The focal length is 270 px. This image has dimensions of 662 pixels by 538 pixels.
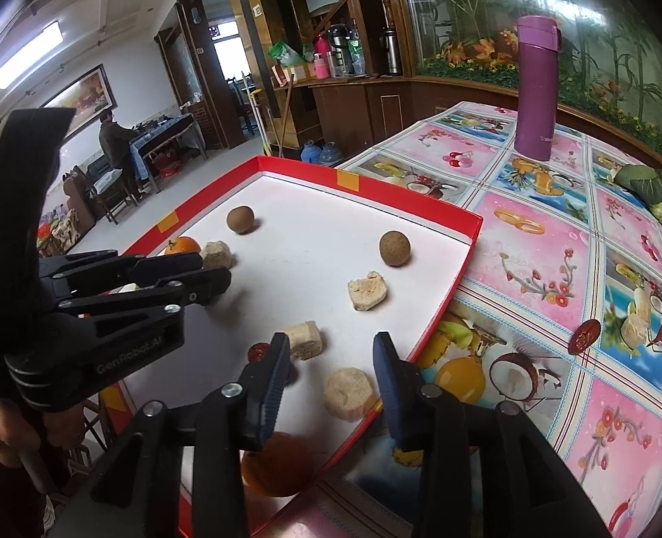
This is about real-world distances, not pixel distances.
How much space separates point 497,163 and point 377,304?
0.892 ft

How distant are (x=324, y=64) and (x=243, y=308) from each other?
69.05 inches

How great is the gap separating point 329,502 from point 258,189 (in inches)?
11.59

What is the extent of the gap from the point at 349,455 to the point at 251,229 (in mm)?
199

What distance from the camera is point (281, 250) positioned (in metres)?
0.213

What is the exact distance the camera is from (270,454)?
86 mm

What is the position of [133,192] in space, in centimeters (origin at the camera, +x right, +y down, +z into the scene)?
(-249.6, -98.3, 263.1)

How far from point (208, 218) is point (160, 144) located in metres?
3.392

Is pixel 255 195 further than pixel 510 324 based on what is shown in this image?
Yes

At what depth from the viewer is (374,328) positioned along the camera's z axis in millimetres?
155

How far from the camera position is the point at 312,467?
91 mm

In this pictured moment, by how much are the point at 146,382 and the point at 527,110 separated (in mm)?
517

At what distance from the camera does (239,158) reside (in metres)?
2.836

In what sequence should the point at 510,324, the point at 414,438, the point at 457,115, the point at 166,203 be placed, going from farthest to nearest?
the point at 166,203, the point at 457,115, the point at 510,324, the point at 414,438

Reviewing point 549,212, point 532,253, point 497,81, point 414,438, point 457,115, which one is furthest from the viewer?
point 497,81

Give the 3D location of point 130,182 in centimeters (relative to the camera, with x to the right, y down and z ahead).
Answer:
(-247.9, -108.1, 252.3)

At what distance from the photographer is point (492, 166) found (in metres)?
0.279

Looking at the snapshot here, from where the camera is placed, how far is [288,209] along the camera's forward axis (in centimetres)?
25.1

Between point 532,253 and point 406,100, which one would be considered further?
point 406,100

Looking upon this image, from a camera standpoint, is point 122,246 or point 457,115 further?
point 122,246

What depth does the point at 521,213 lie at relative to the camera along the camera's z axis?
0.686 ft

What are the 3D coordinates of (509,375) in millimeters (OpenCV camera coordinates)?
(102, 60, 120)

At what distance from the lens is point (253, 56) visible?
1.578 m
